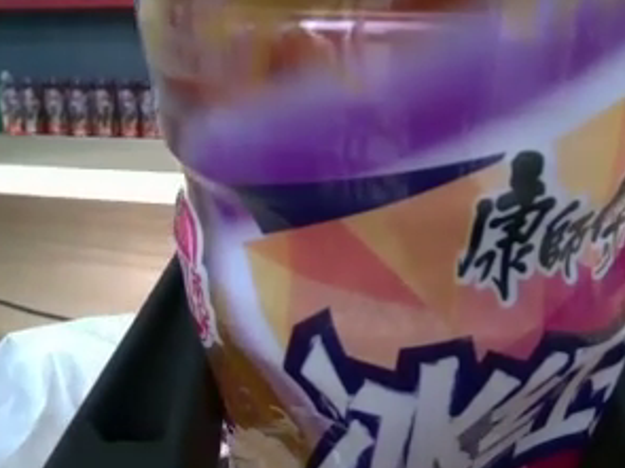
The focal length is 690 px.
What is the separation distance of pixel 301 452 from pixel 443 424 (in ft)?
0.059

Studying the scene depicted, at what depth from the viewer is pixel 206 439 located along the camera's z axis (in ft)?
0.304

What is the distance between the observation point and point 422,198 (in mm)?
67

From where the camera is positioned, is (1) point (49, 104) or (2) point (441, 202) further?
(1) point (49, 104)

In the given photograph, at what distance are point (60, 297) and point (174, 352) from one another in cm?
52.7

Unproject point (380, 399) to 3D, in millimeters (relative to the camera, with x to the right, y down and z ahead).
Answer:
(8, 18, 77)

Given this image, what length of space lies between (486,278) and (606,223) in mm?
14

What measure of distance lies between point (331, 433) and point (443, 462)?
14 millimetres

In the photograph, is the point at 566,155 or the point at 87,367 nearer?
the point at 566,155

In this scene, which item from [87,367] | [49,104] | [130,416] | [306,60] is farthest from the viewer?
[49,104]

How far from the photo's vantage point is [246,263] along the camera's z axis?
0.075m

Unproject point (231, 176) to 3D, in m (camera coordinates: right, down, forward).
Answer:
(-0.008, -0.006, 0.071)

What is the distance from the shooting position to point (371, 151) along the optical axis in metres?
0.065

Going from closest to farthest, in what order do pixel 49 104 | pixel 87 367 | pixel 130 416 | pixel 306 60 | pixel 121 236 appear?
1. pixel 306 60
2. pixel 130 416
3. pixel 87 367
4. pixel 121 236
5. pixel 49 104

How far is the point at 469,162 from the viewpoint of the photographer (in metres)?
0.065

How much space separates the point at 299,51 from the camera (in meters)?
0.064

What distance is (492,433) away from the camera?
8.0 cm

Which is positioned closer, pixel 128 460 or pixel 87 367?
pixel 128 460

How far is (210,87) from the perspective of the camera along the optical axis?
0.226ft

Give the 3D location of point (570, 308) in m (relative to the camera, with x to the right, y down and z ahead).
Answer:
(0.028, 0.008, 0.074)

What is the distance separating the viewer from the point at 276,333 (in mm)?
77

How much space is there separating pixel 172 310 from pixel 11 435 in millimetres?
225
